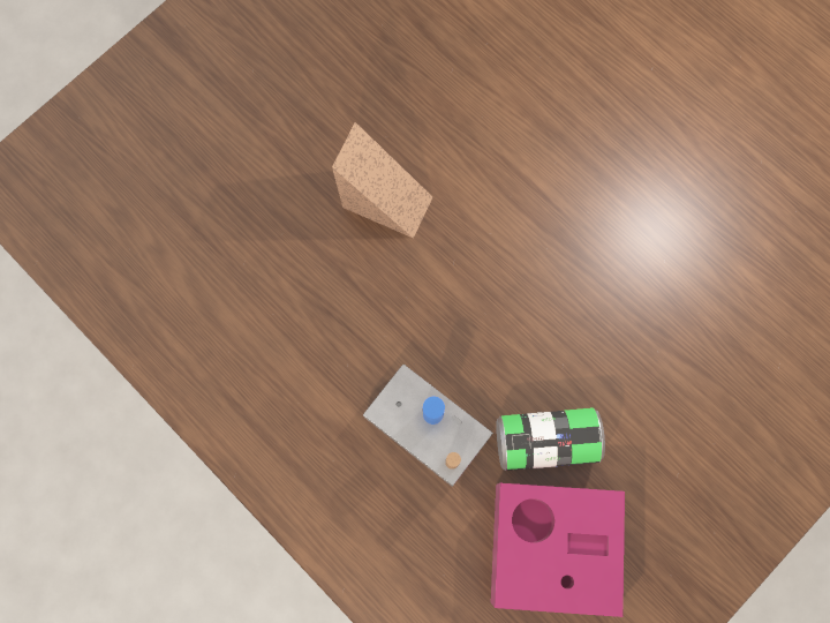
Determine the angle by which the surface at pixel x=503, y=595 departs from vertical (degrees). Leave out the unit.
90
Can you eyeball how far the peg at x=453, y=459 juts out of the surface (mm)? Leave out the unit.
53
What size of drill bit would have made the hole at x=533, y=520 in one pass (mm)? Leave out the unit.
50
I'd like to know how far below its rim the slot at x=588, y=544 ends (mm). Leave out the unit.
8
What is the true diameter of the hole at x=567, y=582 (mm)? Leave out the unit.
15
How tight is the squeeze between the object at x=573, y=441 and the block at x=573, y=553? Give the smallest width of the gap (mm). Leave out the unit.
16
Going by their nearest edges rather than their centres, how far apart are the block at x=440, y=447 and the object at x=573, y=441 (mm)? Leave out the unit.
7
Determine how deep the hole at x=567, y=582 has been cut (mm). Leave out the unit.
24
